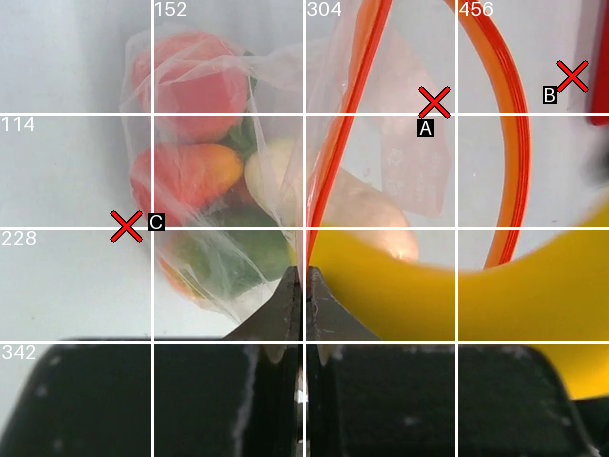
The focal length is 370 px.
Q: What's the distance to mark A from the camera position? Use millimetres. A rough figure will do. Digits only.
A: 368
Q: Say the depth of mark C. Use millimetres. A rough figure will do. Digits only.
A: 294
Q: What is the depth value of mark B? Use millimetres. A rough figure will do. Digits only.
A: 423
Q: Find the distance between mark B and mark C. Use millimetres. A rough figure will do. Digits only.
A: 503
